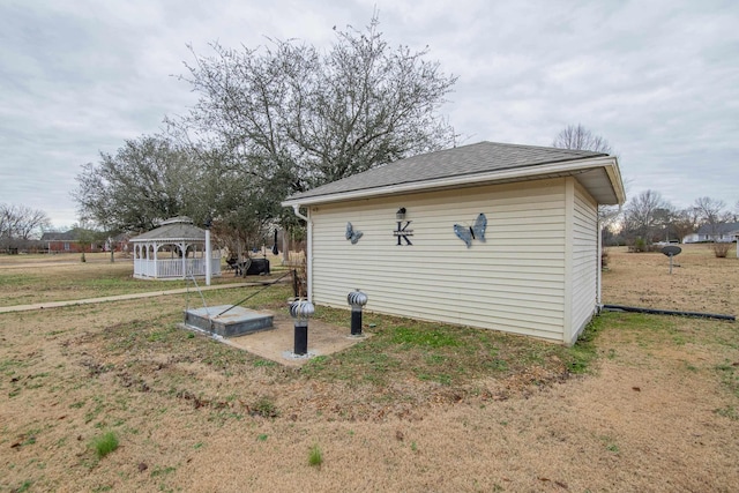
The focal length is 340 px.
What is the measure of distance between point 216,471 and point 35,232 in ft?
244

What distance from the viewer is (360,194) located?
6750 millimetres

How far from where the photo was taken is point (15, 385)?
3.73 m

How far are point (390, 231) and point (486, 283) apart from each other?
7.07 ft

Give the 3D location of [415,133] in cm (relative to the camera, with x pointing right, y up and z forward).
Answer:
(170, 423, 1258)

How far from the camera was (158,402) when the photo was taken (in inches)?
127

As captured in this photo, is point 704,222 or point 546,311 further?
point 704,222

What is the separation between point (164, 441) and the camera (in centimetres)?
257

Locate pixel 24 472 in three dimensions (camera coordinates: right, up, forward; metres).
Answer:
(-2.29, -1.50, 2.24)

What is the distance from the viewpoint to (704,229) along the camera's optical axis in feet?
166

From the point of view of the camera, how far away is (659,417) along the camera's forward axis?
2.88m

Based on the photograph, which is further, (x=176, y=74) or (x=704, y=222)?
(x=704, y=222)

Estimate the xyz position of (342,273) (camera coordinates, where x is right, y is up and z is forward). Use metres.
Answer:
(-0.62, -0.61, 7.72)

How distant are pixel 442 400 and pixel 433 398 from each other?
3.4 inches

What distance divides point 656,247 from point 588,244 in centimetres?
3143

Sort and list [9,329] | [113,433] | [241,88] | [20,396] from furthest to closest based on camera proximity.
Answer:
[241,88], [9,329], [20,396], [113,433]

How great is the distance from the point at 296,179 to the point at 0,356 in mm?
9174

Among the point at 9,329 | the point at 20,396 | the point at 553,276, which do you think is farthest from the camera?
the point at 9,329

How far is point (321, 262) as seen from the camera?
26.7 feet

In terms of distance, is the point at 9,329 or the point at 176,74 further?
the point at 176,74

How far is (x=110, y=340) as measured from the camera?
5.52m

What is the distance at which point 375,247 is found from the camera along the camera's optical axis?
7.03 meters

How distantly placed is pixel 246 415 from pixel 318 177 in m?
10.7
